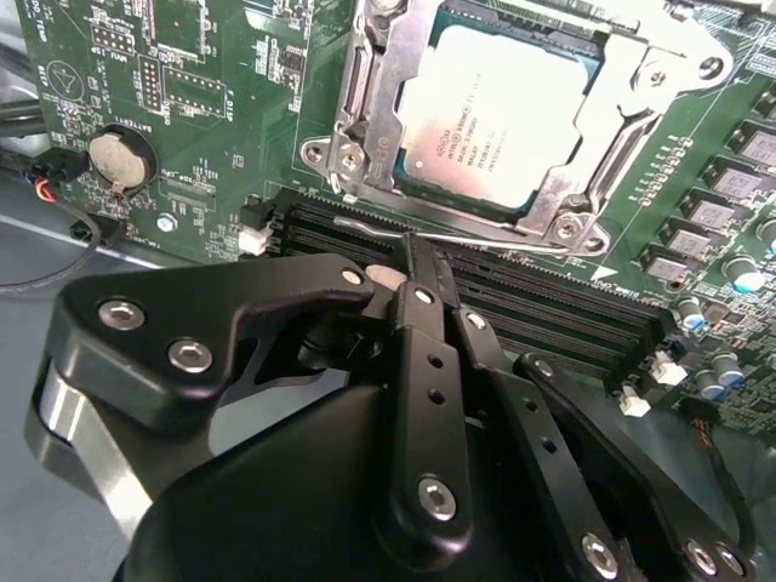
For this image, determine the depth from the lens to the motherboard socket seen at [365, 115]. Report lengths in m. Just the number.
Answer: 0.137
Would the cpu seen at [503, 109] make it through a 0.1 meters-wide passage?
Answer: yep
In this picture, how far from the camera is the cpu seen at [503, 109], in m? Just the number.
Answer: 0.127
